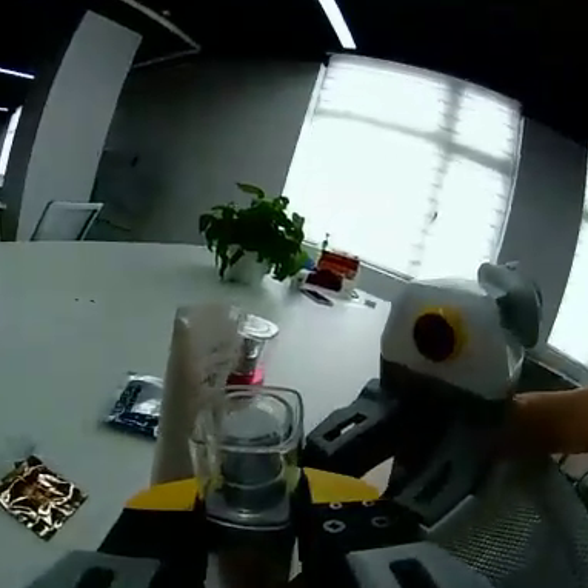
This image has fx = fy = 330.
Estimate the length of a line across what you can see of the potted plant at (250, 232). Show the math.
Real size: about 33.6 cm
Opposite edges: (204, 234), (302, 230)
Size in the image = sqrt((302 - 204)^2 + (234 - 230)^2) = 98 px
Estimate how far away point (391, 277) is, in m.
2.214
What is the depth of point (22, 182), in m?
1.974
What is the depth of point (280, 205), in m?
1.125
